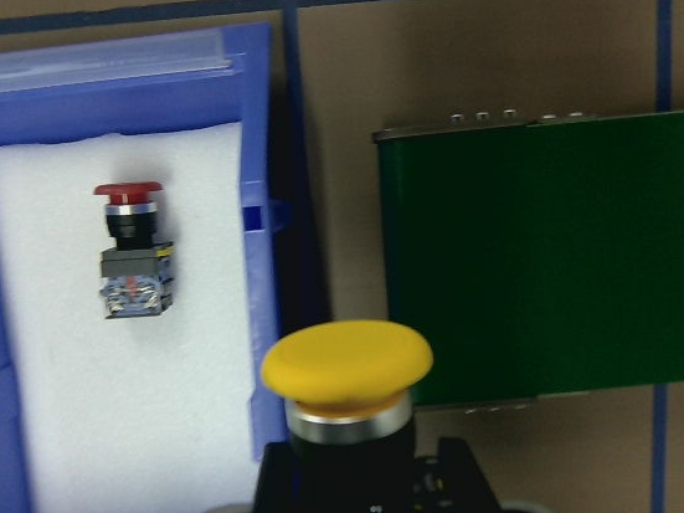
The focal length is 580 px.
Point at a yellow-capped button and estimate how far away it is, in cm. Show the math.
Position in the image: (340, 364)
Edges: (263, 364), (431, 364)
Apparent span = 431 - 263 = 168 px
Physical span ≈ 4.1 cm
Distance from the camera = focal length × physical span / apparent span = 580 × 4.1 / 168 = 14.2 cm
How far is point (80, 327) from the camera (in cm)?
36.9
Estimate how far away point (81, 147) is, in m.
0.355
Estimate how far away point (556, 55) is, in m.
0.374
